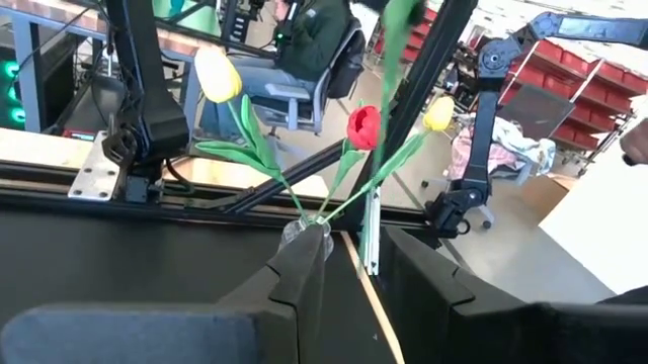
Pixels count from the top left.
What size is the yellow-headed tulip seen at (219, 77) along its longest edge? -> About 47 mm
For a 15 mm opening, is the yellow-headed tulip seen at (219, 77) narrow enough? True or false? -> False
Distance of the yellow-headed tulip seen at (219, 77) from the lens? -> About 277 mm
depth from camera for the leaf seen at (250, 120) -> About 304 mm
